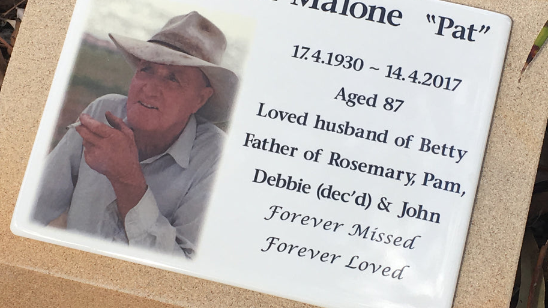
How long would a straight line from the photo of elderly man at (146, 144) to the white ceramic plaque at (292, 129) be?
Roughly 0.067 metres.
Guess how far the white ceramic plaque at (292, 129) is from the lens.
0.322 metres, roughly.
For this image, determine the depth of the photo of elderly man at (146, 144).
0.324 metres or so.
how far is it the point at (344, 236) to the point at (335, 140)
Straight line: 0.043 metres.
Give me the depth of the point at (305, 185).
0.319 metres from the camera.
